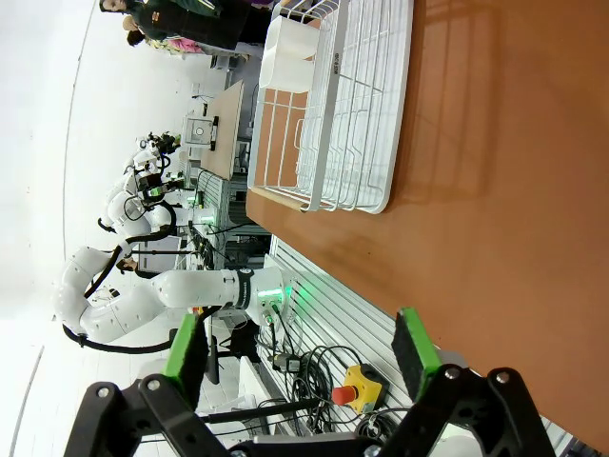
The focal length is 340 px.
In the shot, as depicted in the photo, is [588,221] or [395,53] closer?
[588,221]

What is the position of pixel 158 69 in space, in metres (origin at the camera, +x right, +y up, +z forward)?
(-2.246, 2.554, 4.512)

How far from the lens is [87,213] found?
4387 millimetres

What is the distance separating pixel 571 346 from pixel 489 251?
5.87 inches

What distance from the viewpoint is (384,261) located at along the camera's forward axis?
0.536m

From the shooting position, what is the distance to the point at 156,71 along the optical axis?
450.3 cm

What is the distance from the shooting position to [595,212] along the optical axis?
0.246 metres

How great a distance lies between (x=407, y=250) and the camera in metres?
0.490

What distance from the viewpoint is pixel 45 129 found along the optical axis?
12.752 feet

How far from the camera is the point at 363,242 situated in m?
0.589

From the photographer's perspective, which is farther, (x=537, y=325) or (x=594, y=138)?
(x=537, y=325)

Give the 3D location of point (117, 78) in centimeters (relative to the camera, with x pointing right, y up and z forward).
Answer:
(-283.1, 238.8, 427.1)

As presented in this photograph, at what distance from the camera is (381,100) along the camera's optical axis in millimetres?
550

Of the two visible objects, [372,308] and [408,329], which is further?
[372,308]

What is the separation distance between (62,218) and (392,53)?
5.286 m

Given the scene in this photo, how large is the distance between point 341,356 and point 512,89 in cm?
66.6

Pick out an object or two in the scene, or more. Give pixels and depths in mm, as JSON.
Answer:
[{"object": "table", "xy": [496, 191], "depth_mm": 358}, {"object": "rack", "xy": [333, 105], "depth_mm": 441}]

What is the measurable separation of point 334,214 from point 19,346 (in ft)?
15.444
